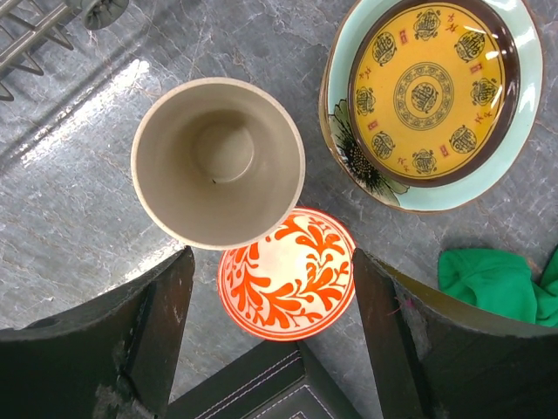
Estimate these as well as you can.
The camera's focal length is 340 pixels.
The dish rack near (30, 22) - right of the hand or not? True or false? false
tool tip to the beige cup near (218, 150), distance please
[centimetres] The straight-line distance between the gripper tips and the beige cup near (218, 150) is 16.9 cm.
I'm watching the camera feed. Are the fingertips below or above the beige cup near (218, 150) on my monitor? The fingertips appear below the beige cup near (218, 150) in the image.
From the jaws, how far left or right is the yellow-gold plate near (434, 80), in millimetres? Centering the tool tip on the yellow-gold plate near (434, 80) calls for a sideways translation of 135 mm right.
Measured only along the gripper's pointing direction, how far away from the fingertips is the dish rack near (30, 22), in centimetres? Along where the gripper points, the separation between its tips and the dish rack near (30, 22) is 18.9 cm.
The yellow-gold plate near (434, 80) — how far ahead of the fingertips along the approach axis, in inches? Along the tool axis, the yellow-gold plate near (434, 80) sits beyond the tool tip by 7.3 in.
